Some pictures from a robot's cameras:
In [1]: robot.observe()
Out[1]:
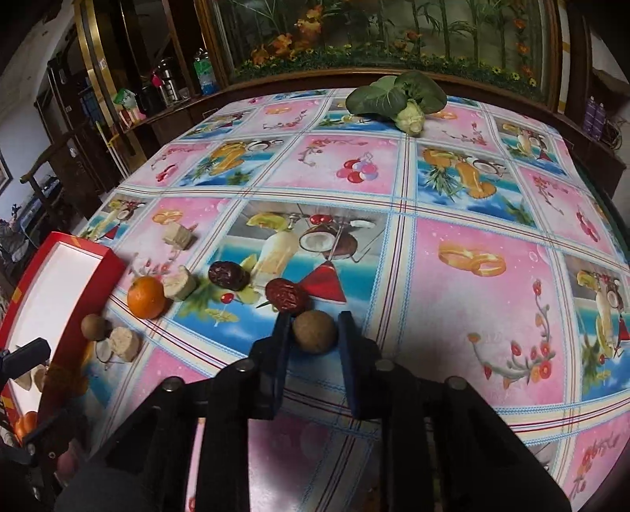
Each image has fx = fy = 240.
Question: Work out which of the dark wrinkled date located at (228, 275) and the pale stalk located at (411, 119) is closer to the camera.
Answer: the dark wrinkled date

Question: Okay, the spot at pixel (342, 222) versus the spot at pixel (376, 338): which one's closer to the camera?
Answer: the spot at pixel (376, 338)

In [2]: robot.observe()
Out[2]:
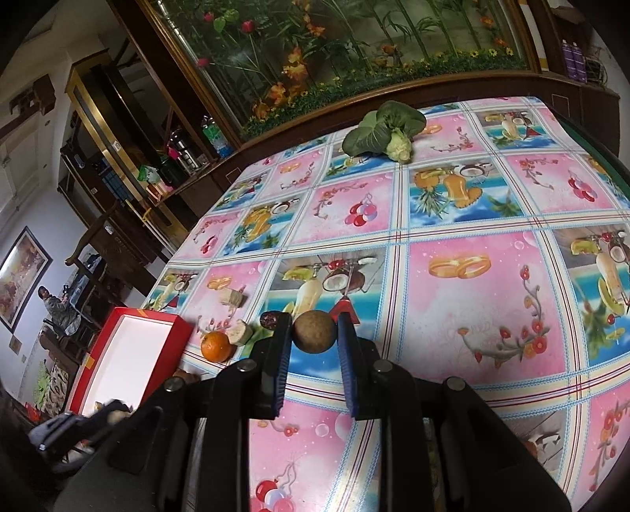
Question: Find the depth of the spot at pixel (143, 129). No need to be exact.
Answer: around 157 centimeters

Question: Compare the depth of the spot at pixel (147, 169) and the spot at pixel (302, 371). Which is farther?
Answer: the spot at pixel (147, 169)

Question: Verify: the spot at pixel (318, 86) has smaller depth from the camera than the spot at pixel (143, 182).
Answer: yes

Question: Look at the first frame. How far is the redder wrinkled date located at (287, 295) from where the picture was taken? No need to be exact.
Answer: around 13 centimeters

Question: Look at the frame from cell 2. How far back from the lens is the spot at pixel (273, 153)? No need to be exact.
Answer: around 132 centimeters

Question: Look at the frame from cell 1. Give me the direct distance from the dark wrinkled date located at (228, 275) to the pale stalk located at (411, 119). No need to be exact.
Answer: around 27 centimeters

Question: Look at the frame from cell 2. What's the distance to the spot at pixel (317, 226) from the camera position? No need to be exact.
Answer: around 30 centimeters

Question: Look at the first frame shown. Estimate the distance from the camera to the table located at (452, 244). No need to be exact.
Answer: around 15 centimeters

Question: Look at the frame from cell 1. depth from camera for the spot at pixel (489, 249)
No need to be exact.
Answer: around 14 centimeters

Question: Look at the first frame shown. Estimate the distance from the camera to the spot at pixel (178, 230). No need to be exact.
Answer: around 18 centimeters

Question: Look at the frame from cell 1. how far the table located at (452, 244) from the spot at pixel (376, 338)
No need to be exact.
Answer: around 9 centimeters

